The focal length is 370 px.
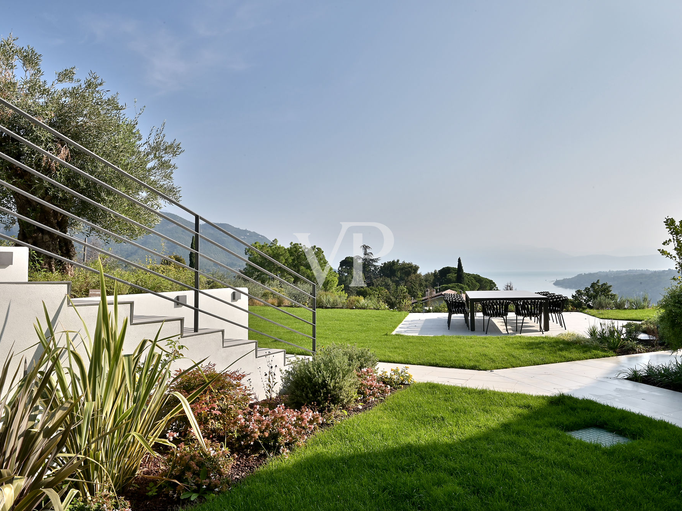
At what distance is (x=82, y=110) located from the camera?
5.54 m

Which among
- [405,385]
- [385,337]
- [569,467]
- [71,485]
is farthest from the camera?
[385,337]

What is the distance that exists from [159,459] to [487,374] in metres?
4.62

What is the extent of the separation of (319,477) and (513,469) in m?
1.41

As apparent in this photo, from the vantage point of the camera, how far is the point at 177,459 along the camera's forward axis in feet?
8.20

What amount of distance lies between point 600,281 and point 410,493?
17784 mm

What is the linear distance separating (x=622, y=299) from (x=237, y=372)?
52.1 ft

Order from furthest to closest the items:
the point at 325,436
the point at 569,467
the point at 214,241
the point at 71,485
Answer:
the point at 214,241
the point at 325,436
the point at 569,467
the point at 71,485

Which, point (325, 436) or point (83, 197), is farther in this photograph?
point (325, 436)

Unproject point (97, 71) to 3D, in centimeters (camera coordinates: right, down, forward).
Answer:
(-385, -292, 585)

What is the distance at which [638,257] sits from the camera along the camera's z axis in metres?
73.8

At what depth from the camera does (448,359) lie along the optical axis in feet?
21.2

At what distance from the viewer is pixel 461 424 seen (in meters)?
3.55

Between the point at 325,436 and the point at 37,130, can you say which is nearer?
the point at 325,436

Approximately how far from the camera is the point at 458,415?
3.81 meters

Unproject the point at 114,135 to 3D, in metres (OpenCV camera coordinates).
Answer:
(-3.55, -1.88, 5.77)

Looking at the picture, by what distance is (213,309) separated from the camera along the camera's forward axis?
4.88 m

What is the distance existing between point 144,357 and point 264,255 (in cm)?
156

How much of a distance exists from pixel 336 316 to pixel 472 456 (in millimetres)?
9644

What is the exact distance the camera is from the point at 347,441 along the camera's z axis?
3207 mm

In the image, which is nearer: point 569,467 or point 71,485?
point 71,485

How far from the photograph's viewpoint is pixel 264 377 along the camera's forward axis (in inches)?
173

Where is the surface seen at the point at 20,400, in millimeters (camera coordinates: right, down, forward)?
(-1543, 700, 1774)
